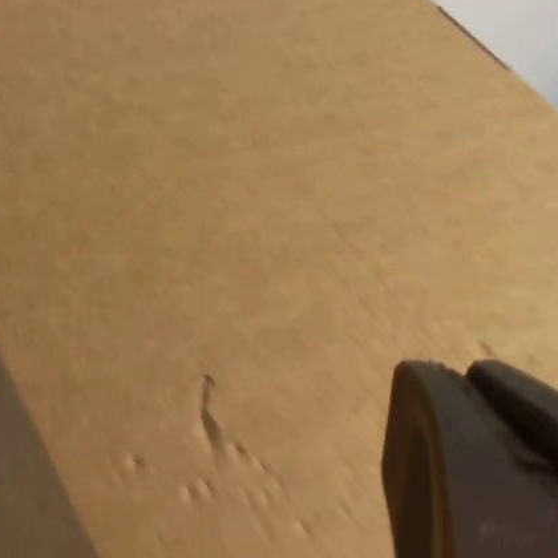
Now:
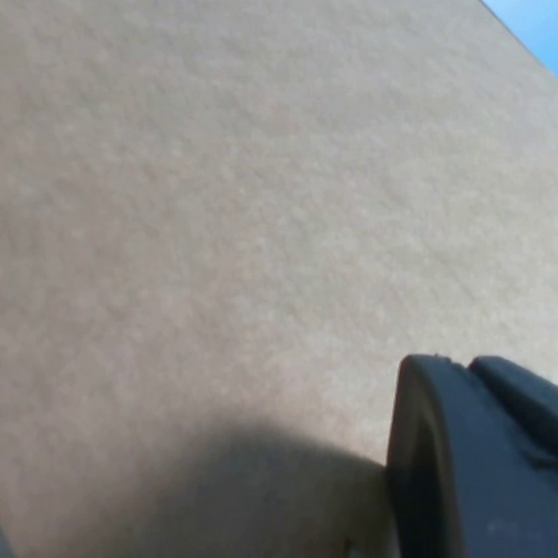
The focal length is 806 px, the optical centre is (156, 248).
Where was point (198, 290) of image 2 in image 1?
[134, 254]
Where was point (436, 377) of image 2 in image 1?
on the gripper
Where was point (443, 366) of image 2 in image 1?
on the gripper
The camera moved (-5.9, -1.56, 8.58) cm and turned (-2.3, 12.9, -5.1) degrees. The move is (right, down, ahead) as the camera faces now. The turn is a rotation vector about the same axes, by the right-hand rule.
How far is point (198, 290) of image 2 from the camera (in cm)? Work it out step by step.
Same point in image 1: (134, 254)
Lens distortion: small
Without the rotation = (134, 254) rotated by (2.3, -12.9, 5.1) degrees = (-51, 211)
Shift in x = -51 - 198 = -249 px
Pixels from centre = -51 - 156 = -207 px
Depth = (focal length * move right - pixels from centre * move ahead) / shift = (806 * (-5.9) - (-207) * 8.58) / (-249) = (-4755.4 - (-1776.06)) / (-249) = -2979.34 / (-249) = 12.0 cm
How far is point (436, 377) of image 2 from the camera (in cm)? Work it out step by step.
Same point in image 1: it moves with the camera, so can't triangulate
Estimated depth ~ 10.6 cm
